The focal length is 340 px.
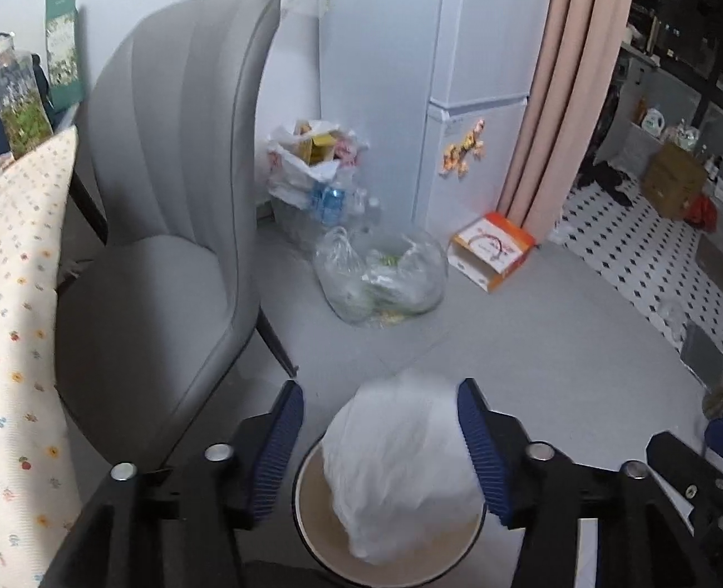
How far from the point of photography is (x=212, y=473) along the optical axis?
0.068m

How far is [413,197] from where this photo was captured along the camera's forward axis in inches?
37.21

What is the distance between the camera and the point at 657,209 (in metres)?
1.577

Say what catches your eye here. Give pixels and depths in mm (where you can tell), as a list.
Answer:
- crumpled white tissue (401, 455)
- grey chair (167, 234): 618 mm
- pink curtain (562, 83): 747 mm
- round beige trash bin (318, 534): 353 mm
- orange box (490, 255): 1056 mm

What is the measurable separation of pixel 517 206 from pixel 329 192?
0.705 metres

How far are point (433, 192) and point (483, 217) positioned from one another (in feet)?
1.253

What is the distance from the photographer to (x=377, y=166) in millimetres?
1000

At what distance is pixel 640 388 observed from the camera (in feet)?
2.784

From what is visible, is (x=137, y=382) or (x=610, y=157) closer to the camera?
(x=137, y=382)

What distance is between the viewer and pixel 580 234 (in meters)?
1.330

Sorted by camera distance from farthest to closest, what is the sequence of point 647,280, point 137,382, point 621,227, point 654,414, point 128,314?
point 621,227 → point 647,280 → point 654,414 → point 128,314 → point 137,382

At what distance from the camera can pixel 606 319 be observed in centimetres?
102.9

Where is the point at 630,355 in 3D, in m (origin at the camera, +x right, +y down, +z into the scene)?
(0.959, 0.217, 0.931)

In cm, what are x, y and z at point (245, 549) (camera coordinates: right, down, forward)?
(-27.9, 59.1, 60.0)

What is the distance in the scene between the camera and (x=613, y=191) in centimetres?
161.9

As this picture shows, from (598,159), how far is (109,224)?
2.436 meters

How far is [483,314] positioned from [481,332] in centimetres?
7.0

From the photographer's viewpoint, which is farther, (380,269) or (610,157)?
(610,157)
